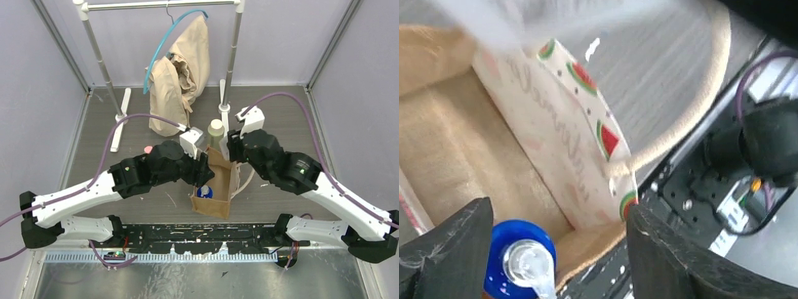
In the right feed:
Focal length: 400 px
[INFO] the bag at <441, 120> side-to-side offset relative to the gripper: left by 12 centimetres
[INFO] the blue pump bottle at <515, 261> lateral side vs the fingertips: left
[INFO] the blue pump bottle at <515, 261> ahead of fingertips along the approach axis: 2 centimetres
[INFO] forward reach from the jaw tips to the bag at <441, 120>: 20 centimetres
